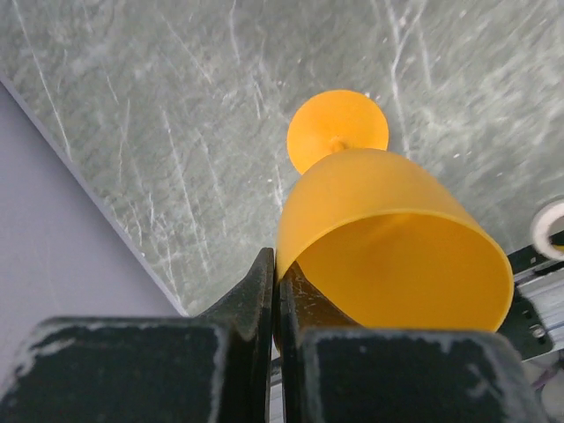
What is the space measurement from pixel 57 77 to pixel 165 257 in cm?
22.6

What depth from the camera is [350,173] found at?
0.420 ft

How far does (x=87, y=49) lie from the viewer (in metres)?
0.350

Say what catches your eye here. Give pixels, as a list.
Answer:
- orange wine glass (388,238)

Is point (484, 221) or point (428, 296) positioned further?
point (484, 221)

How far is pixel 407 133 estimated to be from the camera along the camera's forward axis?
1.071ft

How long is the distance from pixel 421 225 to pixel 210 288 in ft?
1.001

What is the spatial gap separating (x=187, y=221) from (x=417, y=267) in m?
0.286

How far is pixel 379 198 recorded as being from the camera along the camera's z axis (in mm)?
106

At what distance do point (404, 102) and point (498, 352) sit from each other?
32.2 centimetres

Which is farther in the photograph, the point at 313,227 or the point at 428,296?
the point at 428,296

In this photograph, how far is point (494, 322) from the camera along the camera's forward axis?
12.5cm

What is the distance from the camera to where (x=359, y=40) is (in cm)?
30.9

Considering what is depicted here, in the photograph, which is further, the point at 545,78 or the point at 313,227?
the point at 545,78

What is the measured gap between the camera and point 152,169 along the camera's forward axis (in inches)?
14.93

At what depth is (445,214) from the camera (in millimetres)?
101

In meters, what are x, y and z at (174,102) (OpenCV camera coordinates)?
(-0.110, -0.114, 0.353)

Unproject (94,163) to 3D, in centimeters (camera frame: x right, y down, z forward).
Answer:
(-21.1, -5.7, 38.8)
